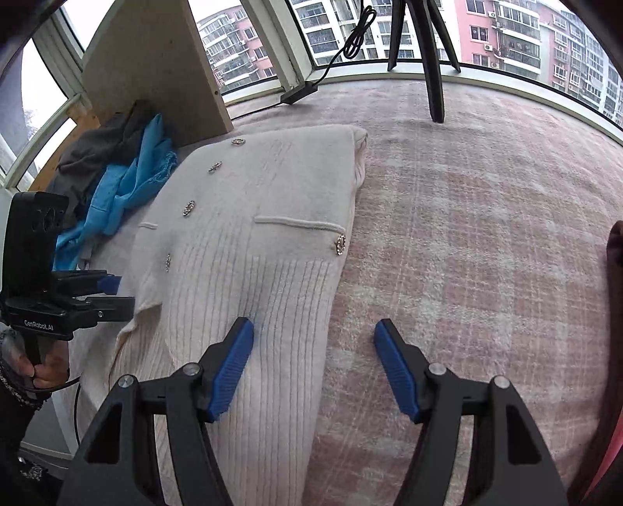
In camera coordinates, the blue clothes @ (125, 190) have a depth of 30.8 centimeters.
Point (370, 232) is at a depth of 16.9 centimeters.
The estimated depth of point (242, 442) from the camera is 9.4 centimeters.
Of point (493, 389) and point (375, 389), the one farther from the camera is point (375, 389).
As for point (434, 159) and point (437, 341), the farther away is point (434, 159).
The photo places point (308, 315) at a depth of 12.1 centimeters.
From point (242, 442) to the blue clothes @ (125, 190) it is 41.6 centimeters.
